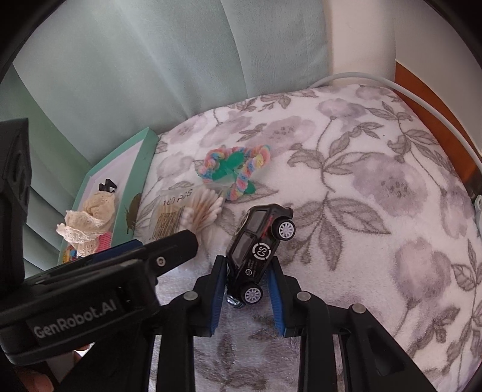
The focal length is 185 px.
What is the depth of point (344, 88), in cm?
19.5
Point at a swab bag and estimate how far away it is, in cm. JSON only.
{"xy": [180, 214], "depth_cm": 13.4}
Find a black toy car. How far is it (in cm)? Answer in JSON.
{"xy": [259, 247], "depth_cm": 10.6}
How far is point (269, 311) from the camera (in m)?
0.11
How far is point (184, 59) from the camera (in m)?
0.17
